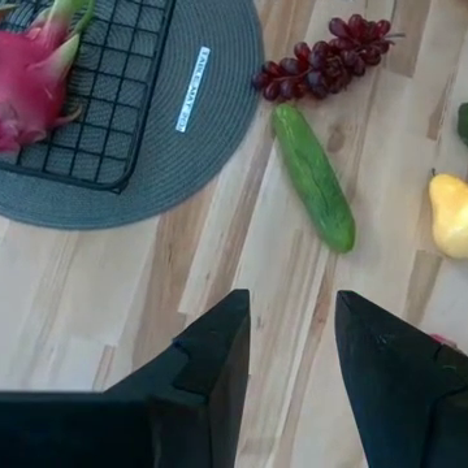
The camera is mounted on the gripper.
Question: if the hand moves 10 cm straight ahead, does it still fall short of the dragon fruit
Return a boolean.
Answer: True

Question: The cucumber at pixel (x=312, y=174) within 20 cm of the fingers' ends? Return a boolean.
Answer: False

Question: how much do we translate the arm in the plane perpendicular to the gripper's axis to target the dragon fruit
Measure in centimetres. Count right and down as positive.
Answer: -21.4, -6.0

